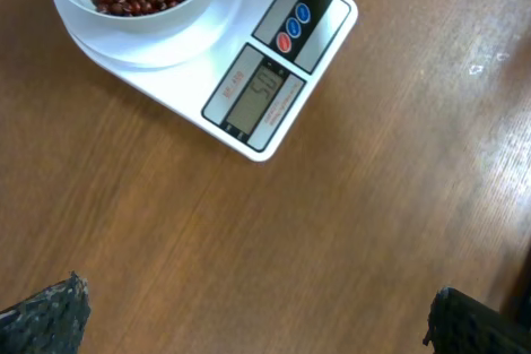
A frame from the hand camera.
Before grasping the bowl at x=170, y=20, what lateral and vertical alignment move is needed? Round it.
6 centimeters left, 6 centimeters up
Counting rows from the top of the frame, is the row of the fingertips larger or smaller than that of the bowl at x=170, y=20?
larger
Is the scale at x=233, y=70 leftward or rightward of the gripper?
left
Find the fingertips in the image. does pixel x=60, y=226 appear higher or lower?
higher
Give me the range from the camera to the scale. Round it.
28 centimeters
